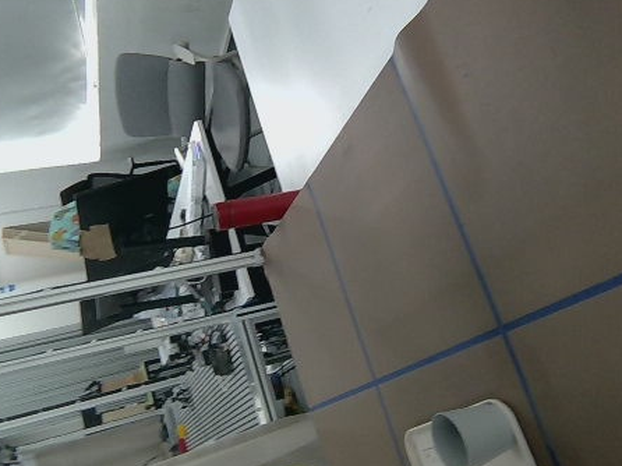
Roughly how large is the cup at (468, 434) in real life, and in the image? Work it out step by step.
Physical size ≈ 9.8 cm
Edge pixels: (436, 452), (505, 414)
Apparent size = sqrt((505 - 436)^2 + (452 - 414)^2) = 79 px
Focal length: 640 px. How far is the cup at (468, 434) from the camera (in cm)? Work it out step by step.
Depth = focal length * physical size / apparent size = 640 * 9.8 / 79 = 79.4 cm
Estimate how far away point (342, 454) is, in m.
1.350
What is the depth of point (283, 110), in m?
1.556
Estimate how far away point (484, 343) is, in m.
0.821
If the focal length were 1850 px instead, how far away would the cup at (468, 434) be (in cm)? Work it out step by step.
Depth = focal length * physical size / apparent size = 1850 * 9.8 / 79 = 229.5 cm
